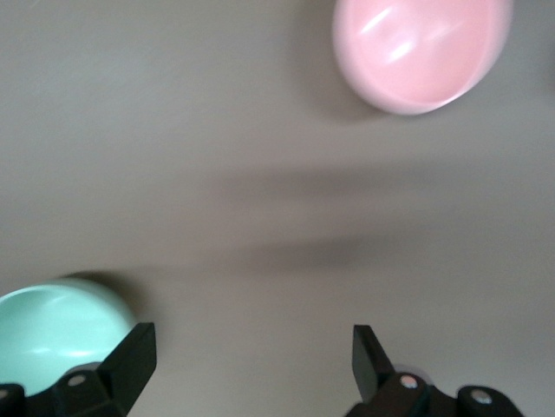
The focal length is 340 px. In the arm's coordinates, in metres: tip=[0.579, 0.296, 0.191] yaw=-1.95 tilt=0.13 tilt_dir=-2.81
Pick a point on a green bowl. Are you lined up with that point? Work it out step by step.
Green bowl: pixel (52, 327)
Going straight down, the gripper lands at: (251, 227)
Gap right in the picture ≈ -0.207 m
Gap up in the picture ≈ -0.093 m
Picture right, in the arm's axes = (cos(yaw), sin(yaw)) = (cos(-1.95), sin(-1.95)) = (-0.370, -0.929)
Picture up, in the arm's axes = (-sin(yaw), cos(yaw)) = (0.929, -0.370)
Move = gap right · picture right + gap up · picture up = -0.207 · (-0.370, -0.929) + (-0.093) · (0.929, -0.370) = (-0.010, 0.227) m
Target = tip + move = (0.579, 0.296) + (-0.010, 0.227) = (0.569, 0.523) m
Distance to move = √((-0.010)² + 0.227²) = 0.227 m
Lined up (within 0.02 m)? 0.227 ≥ 0.02, so no
